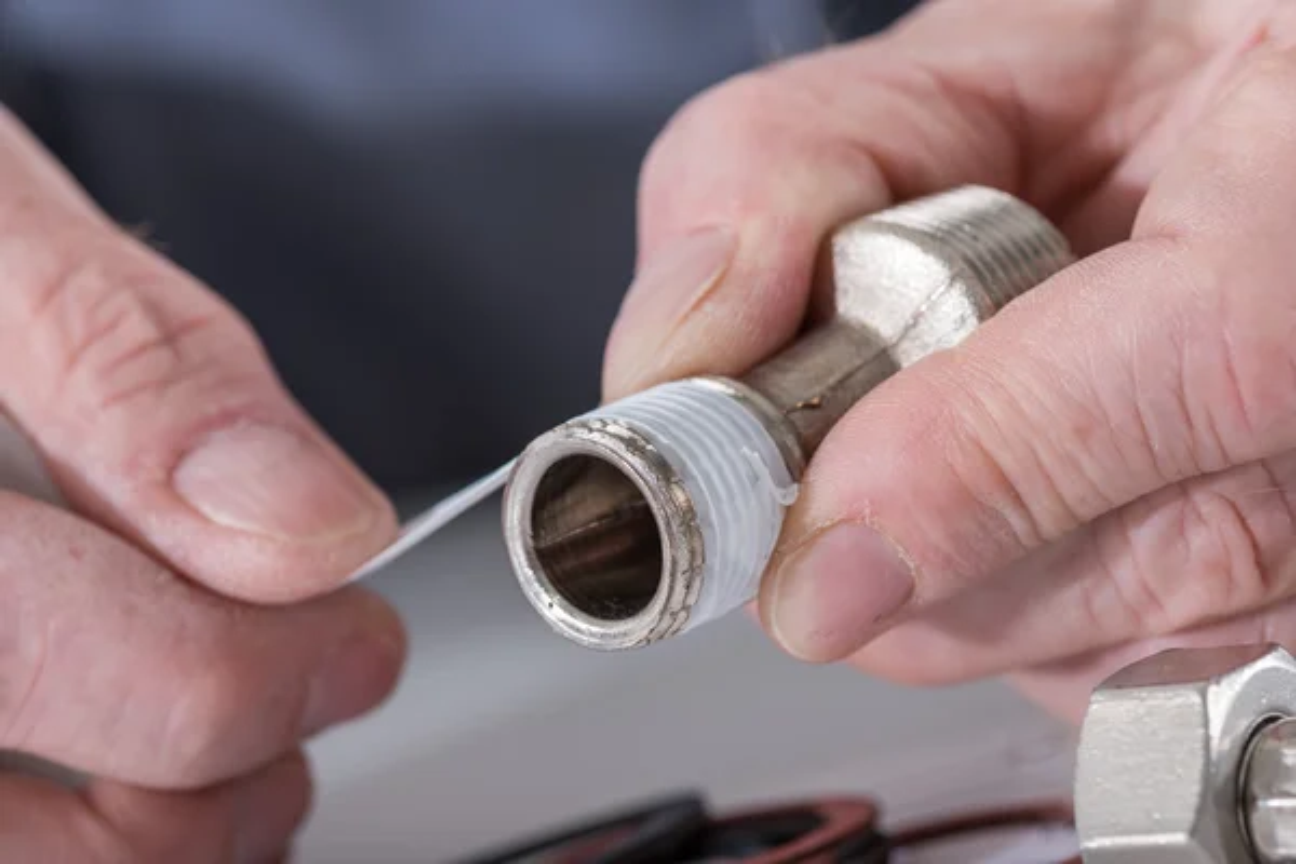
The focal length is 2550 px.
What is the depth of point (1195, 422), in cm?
22.9
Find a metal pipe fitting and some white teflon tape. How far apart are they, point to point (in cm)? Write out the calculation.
Metal pipe fitting: pixel (750, 441), depth ~ 22.8 cm
White teflon tape: pixel (718, 482), depth ~ 21.9 cm
Gap in the image plane ~ 0.5 cm
Depth gap = 22.8 - 21.9 = 0.9 cm
Total distance = sqrt(gap in the image plane**2 + depth gap**2) = sqrt(0.5**2 + 0.9**2) = 1.0 cm
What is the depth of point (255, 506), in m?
0.277
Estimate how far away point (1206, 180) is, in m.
0.234
